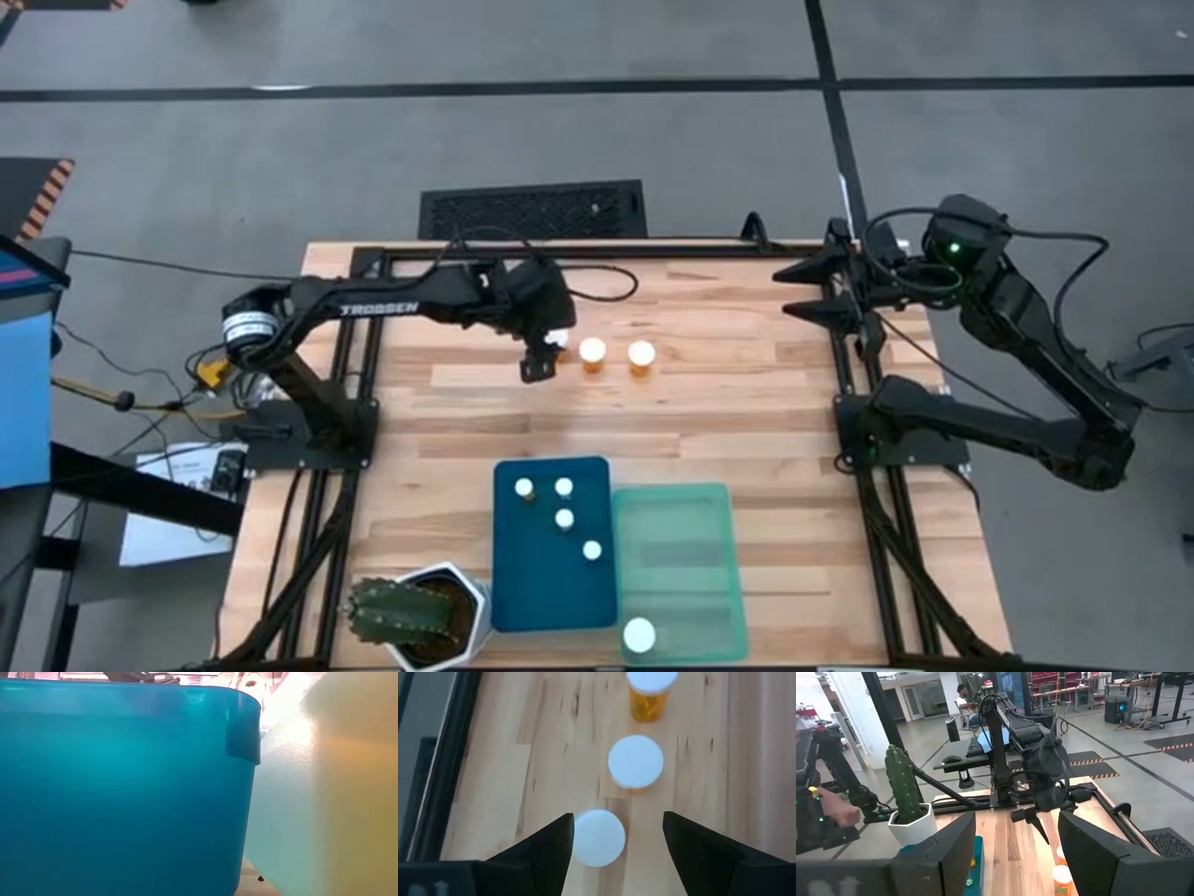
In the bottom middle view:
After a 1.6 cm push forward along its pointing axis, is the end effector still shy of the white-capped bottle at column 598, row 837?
yep
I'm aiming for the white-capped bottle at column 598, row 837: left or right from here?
left
